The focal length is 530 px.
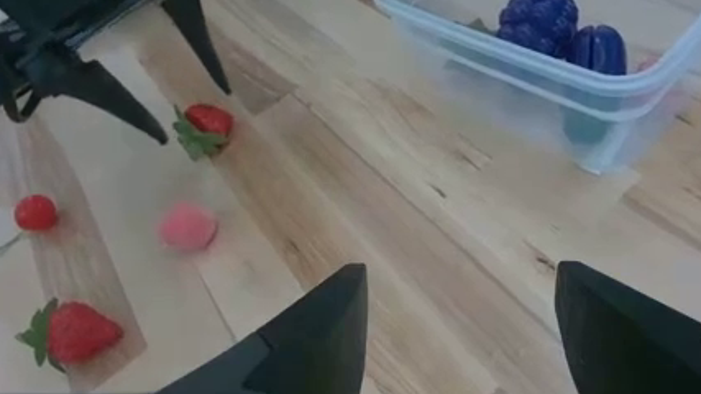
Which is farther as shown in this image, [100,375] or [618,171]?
[100,375]

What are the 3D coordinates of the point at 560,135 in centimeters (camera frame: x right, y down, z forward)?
(11.5, -3.4, 28.1)

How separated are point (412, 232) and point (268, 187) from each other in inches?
4.31

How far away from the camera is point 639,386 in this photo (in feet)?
0.23

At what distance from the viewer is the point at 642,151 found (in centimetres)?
27.6

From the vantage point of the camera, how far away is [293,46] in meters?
0.45

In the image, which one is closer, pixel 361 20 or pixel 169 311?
pixel 169 311

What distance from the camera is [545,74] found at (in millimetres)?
224

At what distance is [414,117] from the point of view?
351 mm

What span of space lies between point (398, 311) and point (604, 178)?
132 millimetres

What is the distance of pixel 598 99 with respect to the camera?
0.718ft

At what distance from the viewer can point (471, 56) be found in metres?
0.26

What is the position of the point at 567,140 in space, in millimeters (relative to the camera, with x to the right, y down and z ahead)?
(118, -31, 280)

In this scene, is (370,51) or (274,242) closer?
(274,242)

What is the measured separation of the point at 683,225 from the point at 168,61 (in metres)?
0.43

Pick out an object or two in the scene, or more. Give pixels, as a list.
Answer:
- tupperware (583, 13)

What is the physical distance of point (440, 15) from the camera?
337mm

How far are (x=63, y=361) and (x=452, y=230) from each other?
0.23 metres
